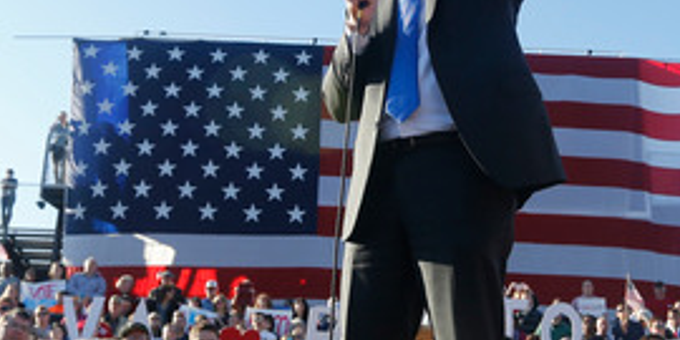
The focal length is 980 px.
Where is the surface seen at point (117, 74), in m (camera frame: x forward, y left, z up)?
(17.02, 3.72, 1.62)

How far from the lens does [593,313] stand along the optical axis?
1339cm

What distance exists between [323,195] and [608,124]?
203 inches

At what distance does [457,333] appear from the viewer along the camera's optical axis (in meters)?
1.88

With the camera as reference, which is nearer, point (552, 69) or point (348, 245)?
point (348, 245)

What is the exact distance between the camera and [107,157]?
16.5 metres

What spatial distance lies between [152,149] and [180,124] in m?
0.63

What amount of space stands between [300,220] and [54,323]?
5.34m

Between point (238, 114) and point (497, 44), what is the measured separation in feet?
49.1

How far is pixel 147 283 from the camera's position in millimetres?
15870

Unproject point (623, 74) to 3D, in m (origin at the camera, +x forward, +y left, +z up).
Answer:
(17.34, -5.11, 1.73)

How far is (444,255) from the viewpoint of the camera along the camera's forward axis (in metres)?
1.92

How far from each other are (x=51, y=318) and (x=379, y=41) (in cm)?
1045

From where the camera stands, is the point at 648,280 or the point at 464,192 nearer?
the point at 464,192

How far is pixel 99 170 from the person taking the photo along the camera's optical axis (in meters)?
16.4

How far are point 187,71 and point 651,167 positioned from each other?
8.20 meters

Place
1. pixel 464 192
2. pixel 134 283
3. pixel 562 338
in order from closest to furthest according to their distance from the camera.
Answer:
pixel 464 192 < pixel 562 338 < pixel 134 283

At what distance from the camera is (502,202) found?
1960 mm

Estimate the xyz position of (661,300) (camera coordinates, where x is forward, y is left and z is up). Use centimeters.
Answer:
(1572, -527, -215)

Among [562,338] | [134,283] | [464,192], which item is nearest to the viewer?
[464,192]

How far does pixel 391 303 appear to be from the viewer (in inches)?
80.1

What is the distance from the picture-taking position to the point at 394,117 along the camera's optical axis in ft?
6.86

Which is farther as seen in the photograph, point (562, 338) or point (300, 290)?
point (300, 290)
